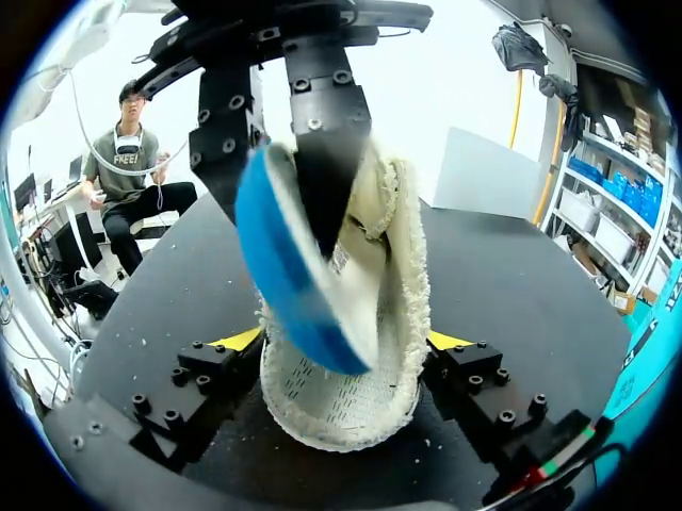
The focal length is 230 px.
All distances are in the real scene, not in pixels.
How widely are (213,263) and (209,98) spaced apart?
161 mm

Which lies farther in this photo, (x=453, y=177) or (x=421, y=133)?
(x=421, y=133)

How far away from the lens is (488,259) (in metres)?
0.23

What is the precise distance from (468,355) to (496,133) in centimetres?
151.8

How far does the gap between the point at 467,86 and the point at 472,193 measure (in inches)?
49.17

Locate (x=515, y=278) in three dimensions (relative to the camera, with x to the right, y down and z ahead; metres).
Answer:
(0.199, 0.029, 0.201)

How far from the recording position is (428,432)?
0.267 ft

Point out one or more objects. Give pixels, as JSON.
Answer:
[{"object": "blue insole", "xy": [293, 276]}]

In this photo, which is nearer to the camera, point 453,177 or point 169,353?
point 169,353

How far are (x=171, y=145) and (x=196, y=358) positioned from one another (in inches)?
64.02

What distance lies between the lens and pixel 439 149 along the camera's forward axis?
305mm

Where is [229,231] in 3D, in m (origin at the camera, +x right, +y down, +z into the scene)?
(-0.125, -0.024, 0.227)

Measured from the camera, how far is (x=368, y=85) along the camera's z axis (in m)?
1.14

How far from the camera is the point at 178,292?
5.68 inches

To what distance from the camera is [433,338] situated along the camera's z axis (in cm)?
8.9

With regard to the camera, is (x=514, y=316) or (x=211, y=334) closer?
(x=211, y=334)

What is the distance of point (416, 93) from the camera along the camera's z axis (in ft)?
3.63

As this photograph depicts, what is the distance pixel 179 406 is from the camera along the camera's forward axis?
0.04 meters
